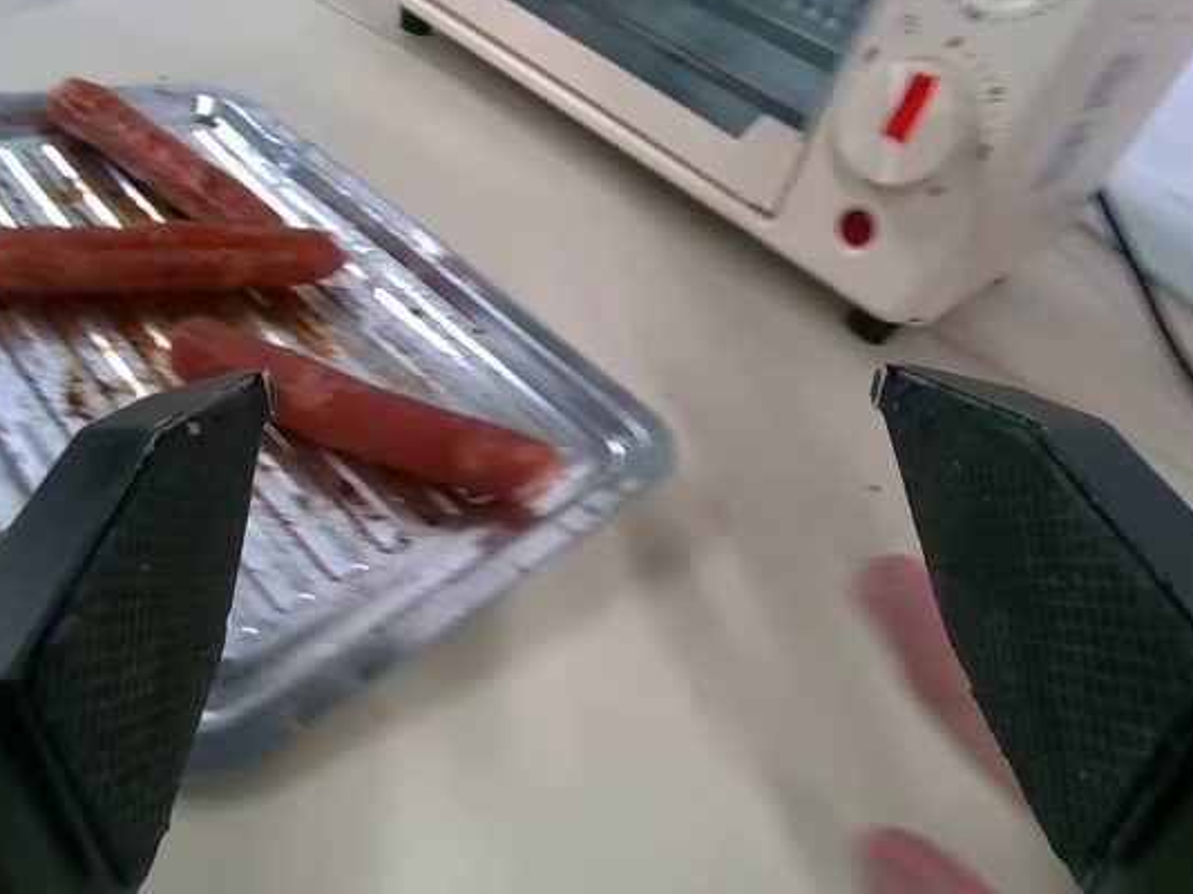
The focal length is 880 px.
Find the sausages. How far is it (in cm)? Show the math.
Pixel: (360, 414)
Edges: (173, 349), (549, 485)
Size in pixels = sqrt((549 - 173)^2 + (485 - 349)^2) = 400 px
Physical size ≈ 9.2 cm
Distance = focal length * physical size / size in pixels = 880 * 9.2 / 400 = 20.2 cm
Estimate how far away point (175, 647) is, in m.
0.073
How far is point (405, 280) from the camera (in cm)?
26.7
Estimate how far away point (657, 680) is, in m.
0.180
